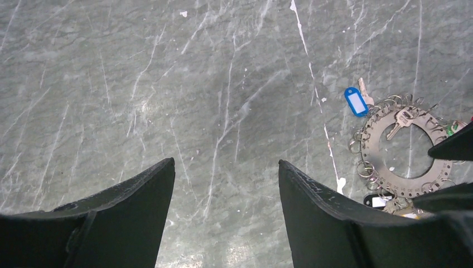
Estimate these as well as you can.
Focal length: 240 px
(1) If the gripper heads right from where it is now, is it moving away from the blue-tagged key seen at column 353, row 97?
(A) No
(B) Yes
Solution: (A) No
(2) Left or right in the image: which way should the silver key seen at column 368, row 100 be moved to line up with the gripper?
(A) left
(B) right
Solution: (A) left
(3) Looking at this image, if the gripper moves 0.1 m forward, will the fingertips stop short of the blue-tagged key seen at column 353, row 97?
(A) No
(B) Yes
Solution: (B) Yes
